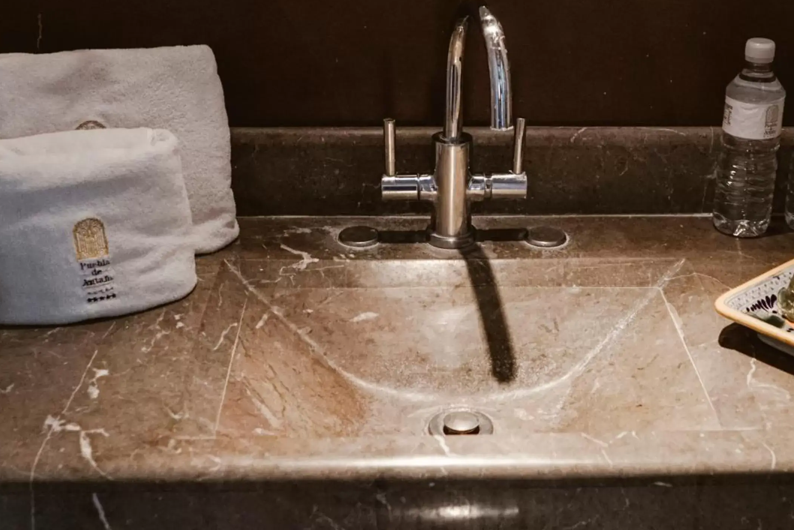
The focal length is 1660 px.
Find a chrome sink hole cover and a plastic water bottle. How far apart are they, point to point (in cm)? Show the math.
Chrome sink hole cover: pixel (459, 423), depth ≈ 147.2 cm
Plastic water bottle: pixel (750, 144), depth ≈ 164.3 cm
Difference across the image ≈ 38.1 cm
Depth difference = 164.3 - 147.2 = 17.1 cm
Straight-line distance = sqrt(difference across the image^2 + depth difference^2) = sqrt(38.1^2 + 17.1^2) = 41.8 cm
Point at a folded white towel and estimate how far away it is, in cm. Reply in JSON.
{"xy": [111, 104], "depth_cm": 158.2}
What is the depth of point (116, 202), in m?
1.478
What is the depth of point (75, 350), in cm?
145.0
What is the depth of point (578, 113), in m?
1.700
